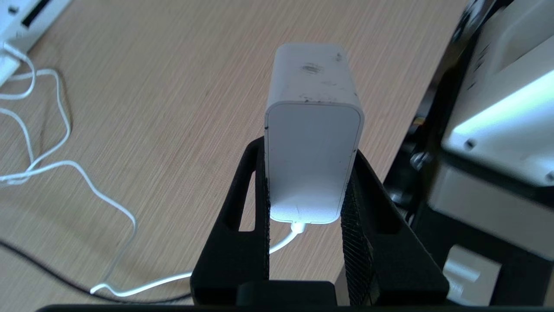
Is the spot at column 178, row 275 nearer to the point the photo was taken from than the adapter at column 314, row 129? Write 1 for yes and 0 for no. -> 0
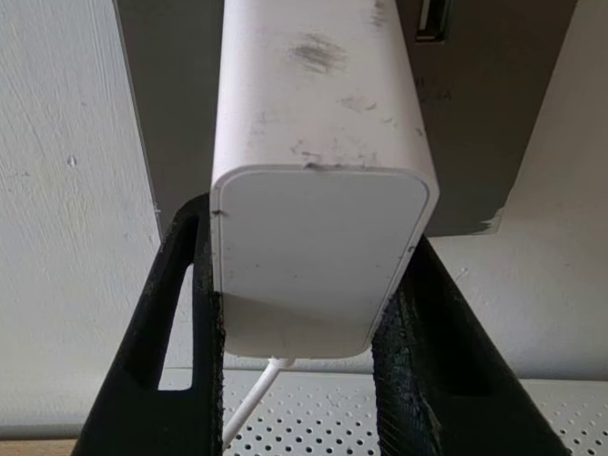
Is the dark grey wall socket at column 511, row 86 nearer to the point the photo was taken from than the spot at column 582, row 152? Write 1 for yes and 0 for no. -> 1
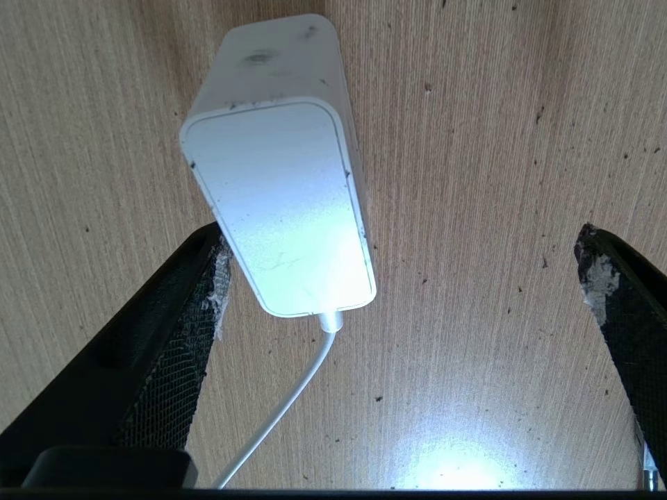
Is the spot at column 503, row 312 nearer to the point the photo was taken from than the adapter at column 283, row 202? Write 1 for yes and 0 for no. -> 0
